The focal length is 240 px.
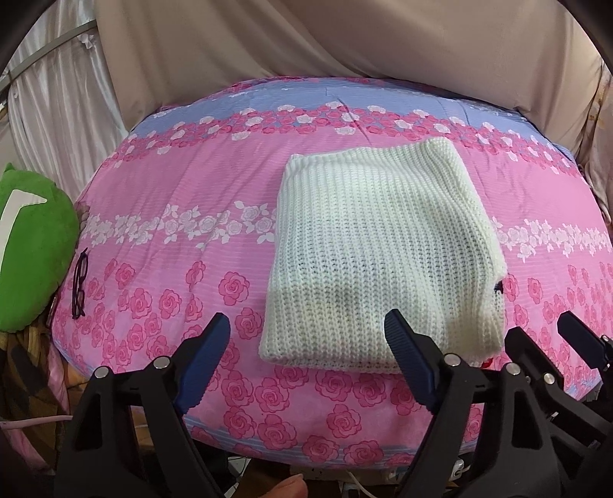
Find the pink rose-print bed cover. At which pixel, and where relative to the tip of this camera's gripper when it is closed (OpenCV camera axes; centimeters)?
(184,245), offset (-15.6, -4.0, 14.5)

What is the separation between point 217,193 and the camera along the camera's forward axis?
31.7 centimetres

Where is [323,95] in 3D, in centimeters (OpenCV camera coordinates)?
(4.1, -35.8, 46.2)

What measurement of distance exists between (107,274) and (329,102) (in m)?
0.533

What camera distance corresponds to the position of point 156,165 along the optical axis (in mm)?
387

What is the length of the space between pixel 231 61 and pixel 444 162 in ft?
2.183

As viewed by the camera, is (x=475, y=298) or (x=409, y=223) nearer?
(x=475, y=298)

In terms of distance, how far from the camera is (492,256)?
146mm

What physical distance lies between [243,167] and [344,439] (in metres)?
0.371

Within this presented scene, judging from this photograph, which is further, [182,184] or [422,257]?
[182,184]

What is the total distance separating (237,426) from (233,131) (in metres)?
0.471

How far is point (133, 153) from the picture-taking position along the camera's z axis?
0.448 m

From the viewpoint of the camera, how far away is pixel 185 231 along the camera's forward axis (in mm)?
287

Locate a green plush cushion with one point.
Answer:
(35,249)

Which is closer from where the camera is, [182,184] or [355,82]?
[182,184]

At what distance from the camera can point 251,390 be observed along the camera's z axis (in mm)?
184

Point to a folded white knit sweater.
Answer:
[379,261]

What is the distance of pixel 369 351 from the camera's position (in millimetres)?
158

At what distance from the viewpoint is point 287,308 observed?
0.170m

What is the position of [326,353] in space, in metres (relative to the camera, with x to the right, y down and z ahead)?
(0.015, 0.075, 0.158)
